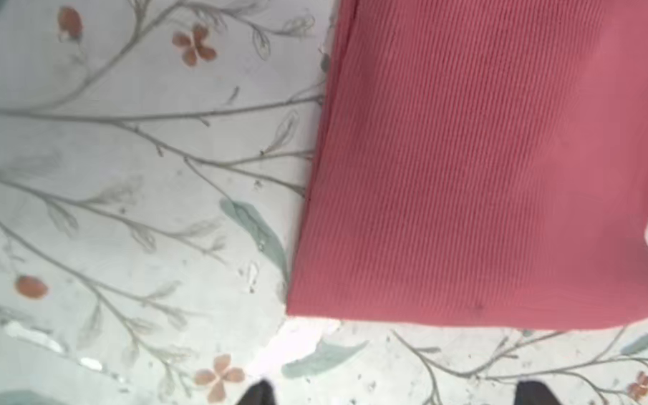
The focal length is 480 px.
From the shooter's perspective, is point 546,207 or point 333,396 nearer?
point 546,207

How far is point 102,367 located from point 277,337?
0.172 ft

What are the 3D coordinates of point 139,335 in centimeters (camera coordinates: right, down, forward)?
(-5.5, 3.8, 16.9)

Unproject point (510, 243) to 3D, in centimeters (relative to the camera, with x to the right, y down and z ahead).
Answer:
(6.8, 1.4, 16.9)

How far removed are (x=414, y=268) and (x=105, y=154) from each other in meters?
0.102

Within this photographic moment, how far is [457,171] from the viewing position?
6.44 inches

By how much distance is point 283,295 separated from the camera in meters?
0.180

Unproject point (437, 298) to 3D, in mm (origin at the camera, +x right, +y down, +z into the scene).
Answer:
(40, 31, 169)

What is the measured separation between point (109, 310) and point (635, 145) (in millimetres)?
207

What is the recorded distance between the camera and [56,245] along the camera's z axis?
0.516 ft

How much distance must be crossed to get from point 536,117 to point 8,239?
168 millimetres

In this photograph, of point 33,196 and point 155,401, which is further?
point 155,401

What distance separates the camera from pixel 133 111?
155 millimetres

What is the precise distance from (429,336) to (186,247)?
0.100m

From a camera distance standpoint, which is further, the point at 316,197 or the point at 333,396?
the point at 333,396

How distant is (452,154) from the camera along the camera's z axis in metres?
0.163

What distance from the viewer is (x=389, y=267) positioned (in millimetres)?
167

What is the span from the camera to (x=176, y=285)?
16.9 cm

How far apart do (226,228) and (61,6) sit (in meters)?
0.077

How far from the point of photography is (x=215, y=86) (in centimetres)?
15.9

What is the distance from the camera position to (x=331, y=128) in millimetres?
166
